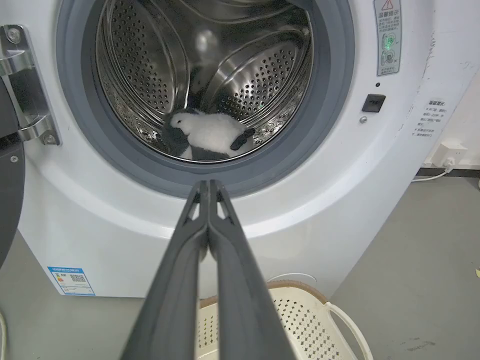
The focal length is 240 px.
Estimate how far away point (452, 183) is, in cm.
97.9
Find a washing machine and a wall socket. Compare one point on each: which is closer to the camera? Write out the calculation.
Washing machine: pixel (43, 83), depth ~ 28.0 cm
Wall socket: pixel (450, 149), depth ~ 90.2 cm
Comparison: 28.0 < 90.2
Answer: washing machine
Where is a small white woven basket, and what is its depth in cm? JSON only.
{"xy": [306, 310], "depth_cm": 45.9}
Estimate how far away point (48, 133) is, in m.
0.32
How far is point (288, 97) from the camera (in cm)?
65.1
